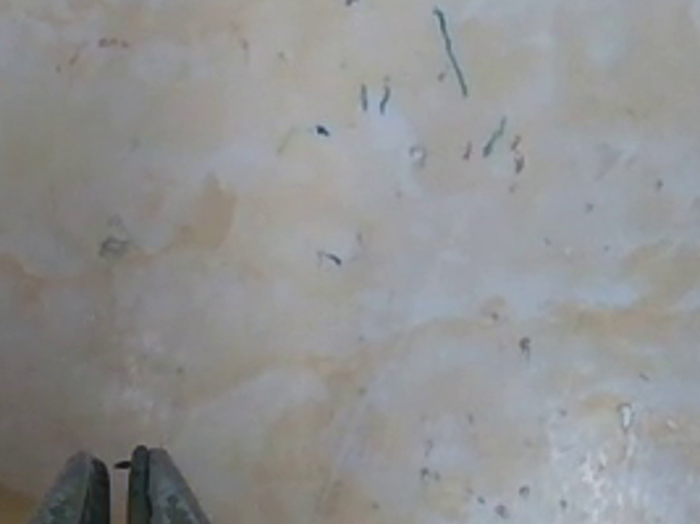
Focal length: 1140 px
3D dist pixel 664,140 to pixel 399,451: 104 mm
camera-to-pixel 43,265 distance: 301 mm
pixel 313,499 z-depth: 297 mm
